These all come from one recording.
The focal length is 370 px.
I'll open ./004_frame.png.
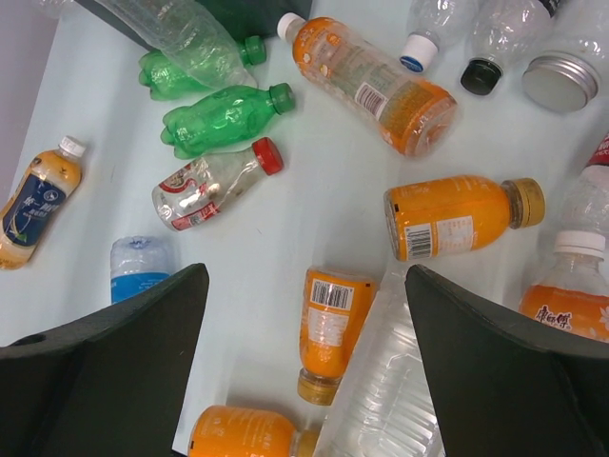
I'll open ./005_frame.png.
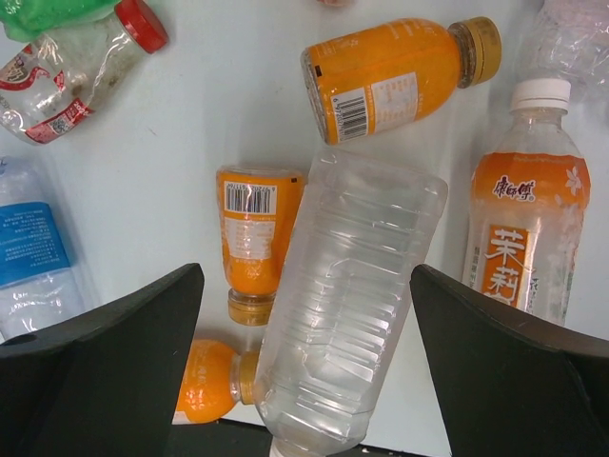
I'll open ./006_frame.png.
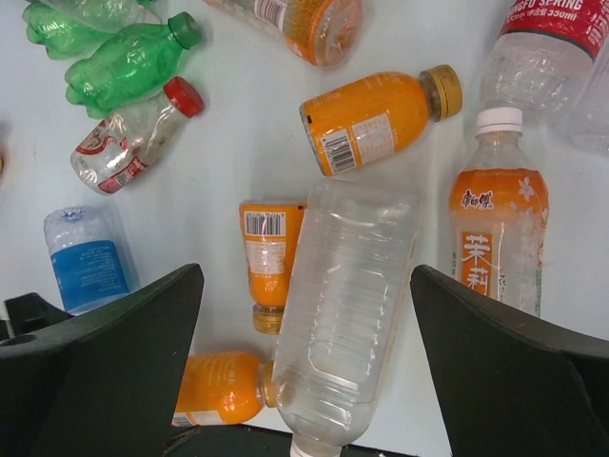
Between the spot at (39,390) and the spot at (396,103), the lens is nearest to the spot at (39,390).
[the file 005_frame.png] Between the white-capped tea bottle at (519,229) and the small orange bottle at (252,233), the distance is 16.1 centimetres.
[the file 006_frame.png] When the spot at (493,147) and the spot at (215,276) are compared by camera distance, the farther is the spot at (215,276).
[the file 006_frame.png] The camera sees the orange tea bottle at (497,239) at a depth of 23.7 centimetres.
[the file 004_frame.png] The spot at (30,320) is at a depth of 55.0 centimetres.
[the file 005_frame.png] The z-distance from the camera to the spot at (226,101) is 30.6 centimetres.
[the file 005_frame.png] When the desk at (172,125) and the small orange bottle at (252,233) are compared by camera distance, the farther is the desk.
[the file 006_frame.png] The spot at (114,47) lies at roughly 37.8 centimetres from the camera.
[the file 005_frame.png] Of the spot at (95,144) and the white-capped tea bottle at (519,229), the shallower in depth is the white-capped tea bottle at (519,229).
